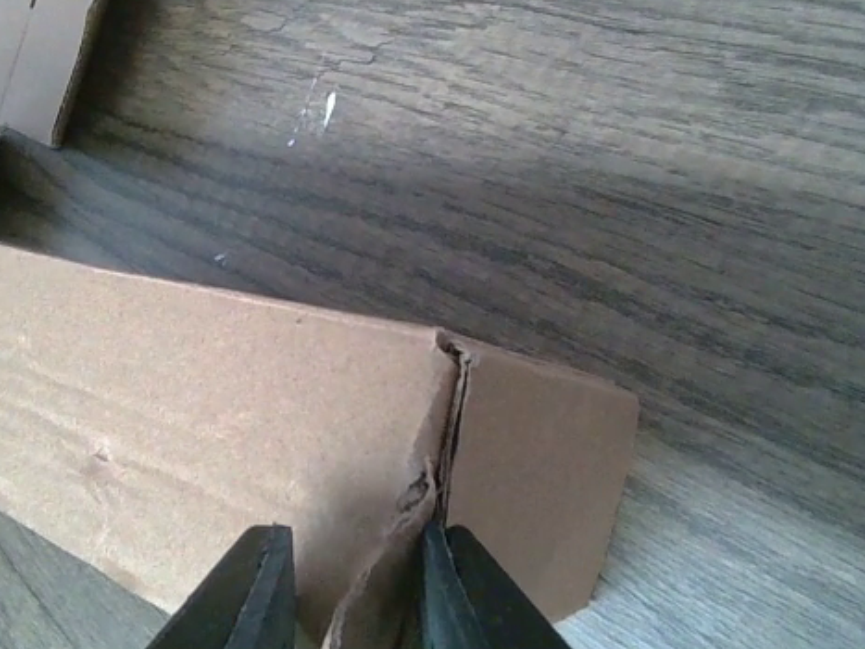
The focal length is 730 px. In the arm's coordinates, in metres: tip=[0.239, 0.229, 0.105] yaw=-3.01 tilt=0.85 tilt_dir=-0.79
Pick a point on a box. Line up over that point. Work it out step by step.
Box: pixel (141, 418)
Going straight down, the gripper lands at: (358, 567)
Offset right in the image ≈ -0.043 m
Offset up in the image ≈ 0.021 m
Image right, in the arm's axes = (cos(yaw), sin(yaw)) = (cos(-3.01), sin(-3.01)) = (-0.991, -0.131)
Image up, in the arm's axes = (-sin(yaw), cos(yaw)) = (0.131, -0.991)
Move = offset right * image right + offset up * image up = -0.043 * (-0.991, -0.131) + 0.021 * (0.131, -0.991) = (0.045, -0.015) m
New position = tip + move = (0.239, 0.229) + (0.045, -0.015) = (0.284, 0.214) m
Length of the move = sqrt(0.045^2 + (-0.015)^2) = 0.047 m
Lined up already (within 0.02 m)? 0.047 >= 0.02, so no
